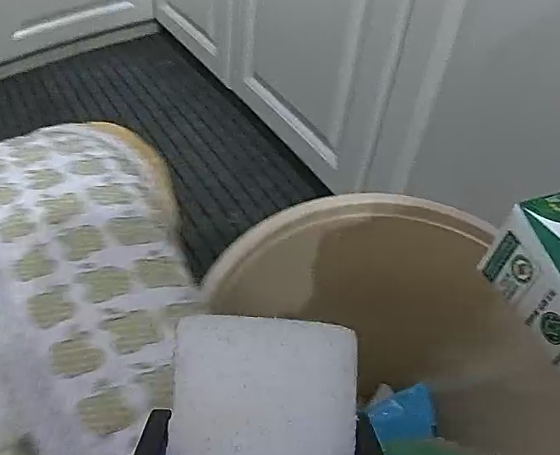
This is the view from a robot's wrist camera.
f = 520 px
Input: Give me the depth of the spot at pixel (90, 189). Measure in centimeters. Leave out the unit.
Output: 23.3
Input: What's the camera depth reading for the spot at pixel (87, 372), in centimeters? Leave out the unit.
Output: 17.4
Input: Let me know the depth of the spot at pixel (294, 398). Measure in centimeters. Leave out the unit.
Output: 9.9
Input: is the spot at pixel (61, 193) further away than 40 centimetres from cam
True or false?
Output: false
